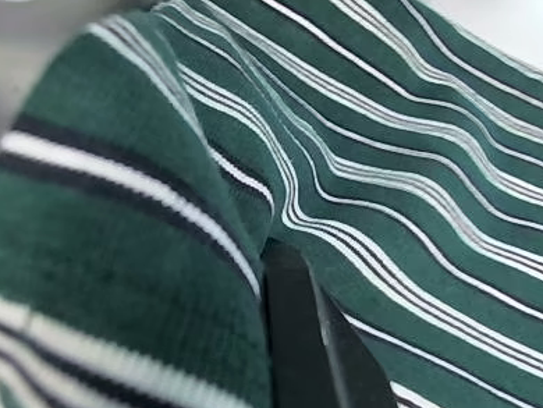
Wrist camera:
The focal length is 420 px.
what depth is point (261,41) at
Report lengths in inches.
5.5 inches
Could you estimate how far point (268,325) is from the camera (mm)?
62 millimetres
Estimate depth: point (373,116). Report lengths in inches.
5.8 inches
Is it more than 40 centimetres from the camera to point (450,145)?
No
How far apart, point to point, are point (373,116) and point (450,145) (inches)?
1.3 inches
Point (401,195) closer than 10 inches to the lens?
Yes
